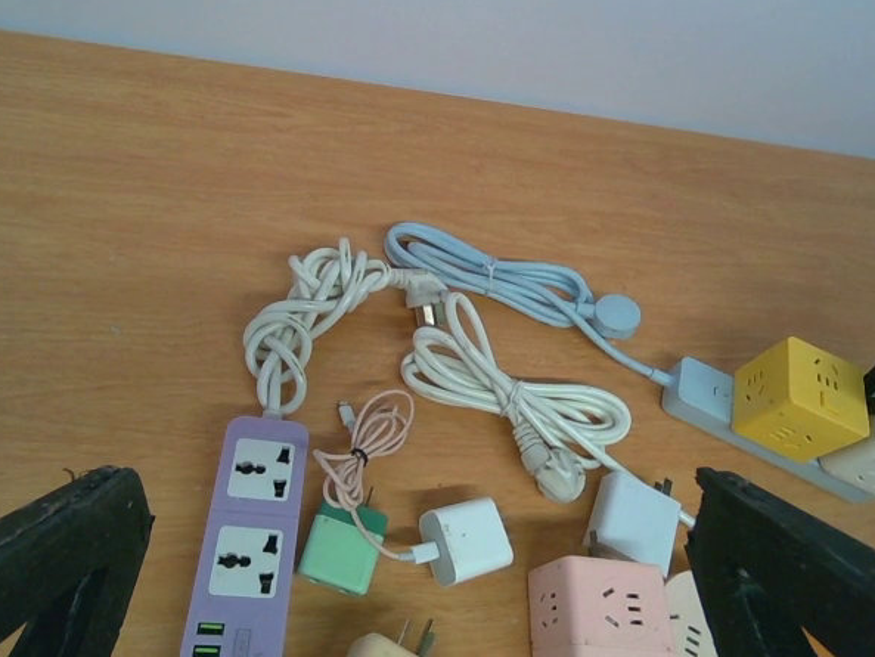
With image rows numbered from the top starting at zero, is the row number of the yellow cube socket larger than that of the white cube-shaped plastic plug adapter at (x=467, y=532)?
no
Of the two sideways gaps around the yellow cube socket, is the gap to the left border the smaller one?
no
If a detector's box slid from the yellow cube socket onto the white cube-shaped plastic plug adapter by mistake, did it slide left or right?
left
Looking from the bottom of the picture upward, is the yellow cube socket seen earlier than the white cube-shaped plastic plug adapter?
no
